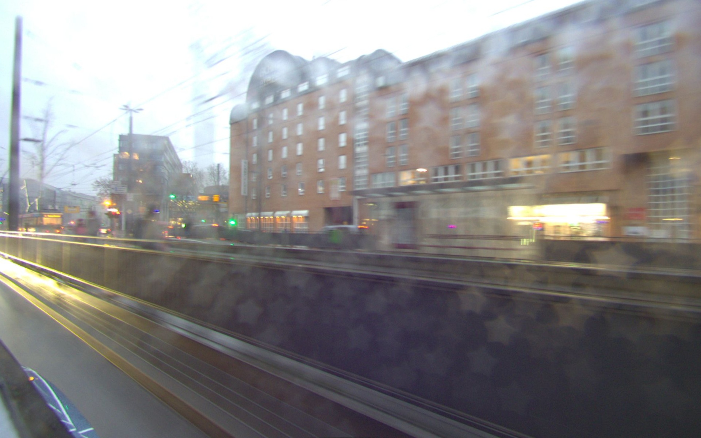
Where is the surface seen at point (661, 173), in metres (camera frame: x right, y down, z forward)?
(24.19, -3.33, 27.89)

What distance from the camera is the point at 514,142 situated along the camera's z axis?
32.1 meters

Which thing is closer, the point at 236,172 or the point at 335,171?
the point at 335,171

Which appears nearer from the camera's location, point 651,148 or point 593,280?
point 593,280

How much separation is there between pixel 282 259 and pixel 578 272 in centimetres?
1165

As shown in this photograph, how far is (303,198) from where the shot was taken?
1991 inches

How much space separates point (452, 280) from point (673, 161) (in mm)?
28071

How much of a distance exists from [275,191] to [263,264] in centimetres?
4066

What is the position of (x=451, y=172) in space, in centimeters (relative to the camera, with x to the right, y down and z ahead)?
(1221, -508, 4159)

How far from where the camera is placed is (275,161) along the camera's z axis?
5508 centimetres

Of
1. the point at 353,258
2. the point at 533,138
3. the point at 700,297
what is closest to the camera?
the point at 700,297

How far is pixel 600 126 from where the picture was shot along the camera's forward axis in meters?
27.9

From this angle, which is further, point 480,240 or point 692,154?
point 692,154

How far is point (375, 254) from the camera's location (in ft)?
53.8

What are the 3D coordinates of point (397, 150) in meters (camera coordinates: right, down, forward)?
(5.80, -7.17, 40.26)

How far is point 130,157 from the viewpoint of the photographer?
40.6m

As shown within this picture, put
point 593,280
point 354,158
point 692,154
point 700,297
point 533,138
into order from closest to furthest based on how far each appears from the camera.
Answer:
point 700,297 < point 593,280 < point 692,154 < point 533,138 < point 354,158

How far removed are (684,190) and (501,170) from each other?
14.2m

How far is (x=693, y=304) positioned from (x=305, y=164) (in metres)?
45.6

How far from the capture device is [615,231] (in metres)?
27.7

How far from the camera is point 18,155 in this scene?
1489cm

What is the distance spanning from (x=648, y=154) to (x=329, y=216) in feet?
109

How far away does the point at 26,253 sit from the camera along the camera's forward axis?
1051cm
